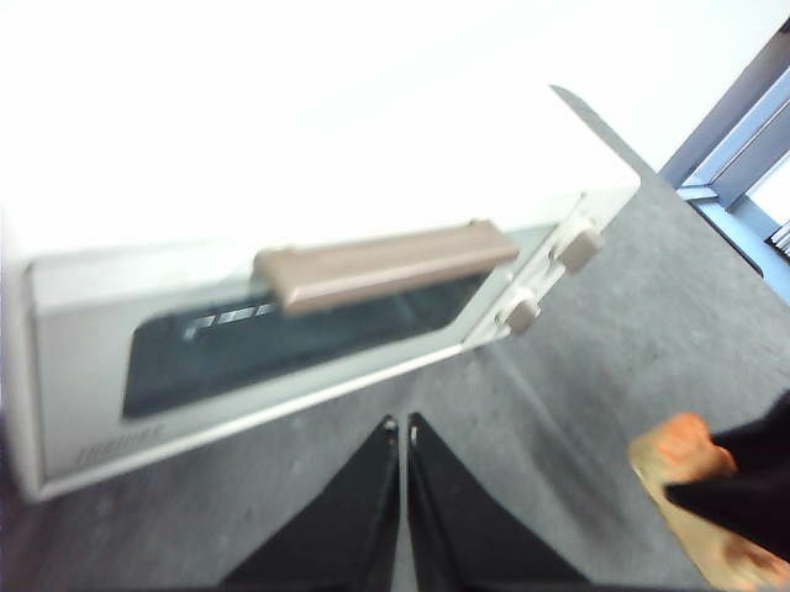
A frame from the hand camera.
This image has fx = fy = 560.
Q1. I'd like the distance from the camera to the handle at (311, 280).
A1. 217 millimeters.

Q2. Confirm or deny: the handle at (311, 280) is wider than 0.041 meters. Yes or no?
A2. No.

